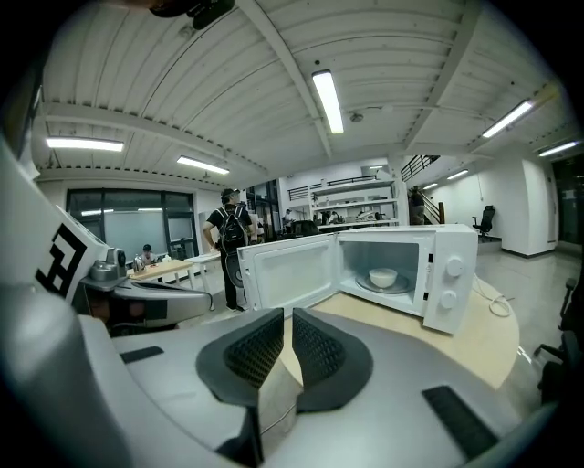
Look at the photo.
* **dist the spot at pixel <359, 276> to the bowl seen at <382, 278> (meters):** 0.16
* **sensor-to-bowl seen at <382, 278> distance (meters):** 0.41
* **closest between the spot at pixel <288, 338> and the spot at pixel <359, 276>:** spot at pixel <288, 338>
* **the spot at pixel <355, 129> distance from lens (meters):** 2.22
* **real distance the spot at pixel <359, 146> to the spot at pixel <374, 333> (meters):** 4.06
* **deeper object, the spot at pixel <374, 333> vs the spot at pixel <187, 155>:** spot at pixel <187, 155>
